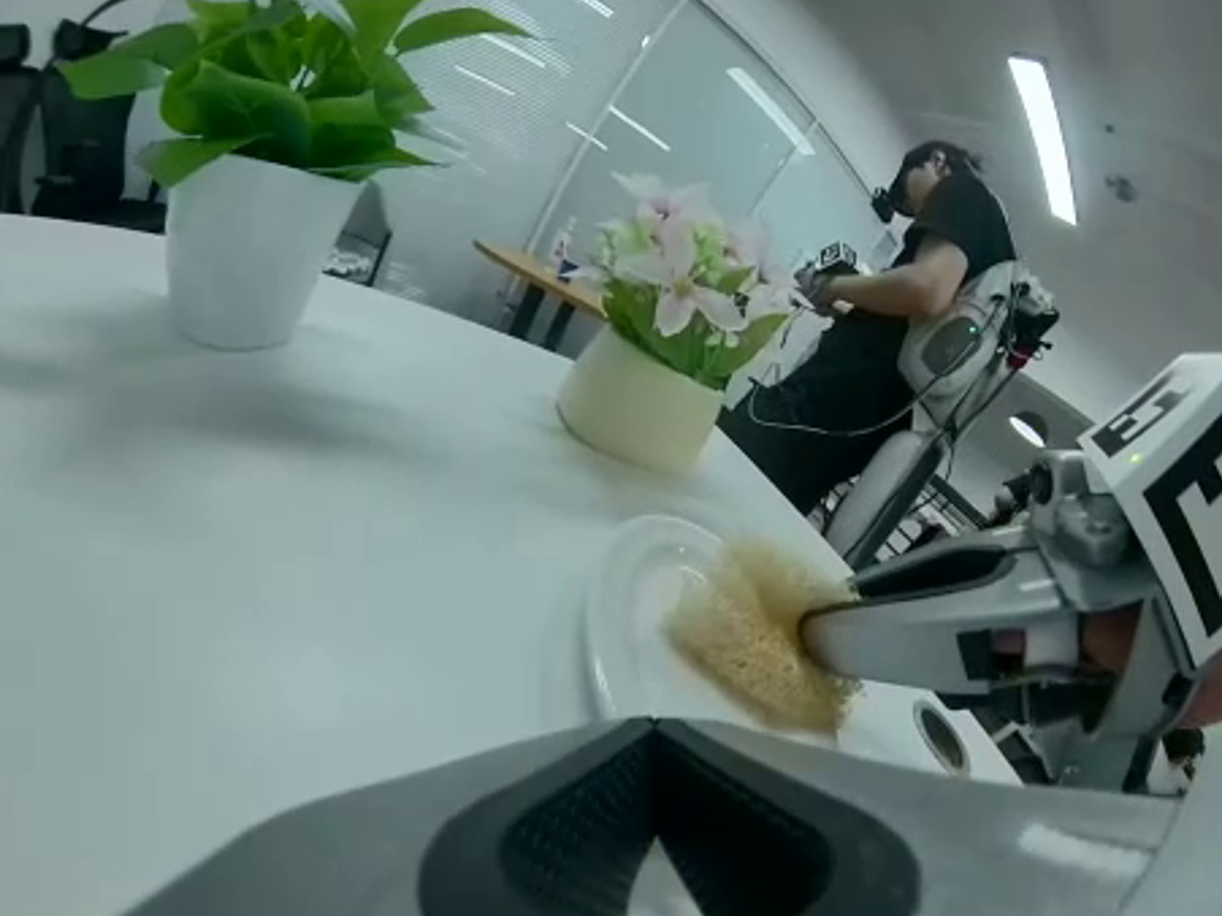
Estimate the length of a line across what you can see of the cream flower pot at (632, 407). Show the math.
Real span ≈ 11.3 cm
Opposite edges: (573, 370), (701, 447)
Apparent span = √((701 − 573)² + (447 − 370)²) = 149 px
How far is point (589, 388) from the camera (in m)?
0.28
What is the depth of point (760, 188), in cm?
203.8
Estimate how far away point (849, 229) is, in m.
2.43
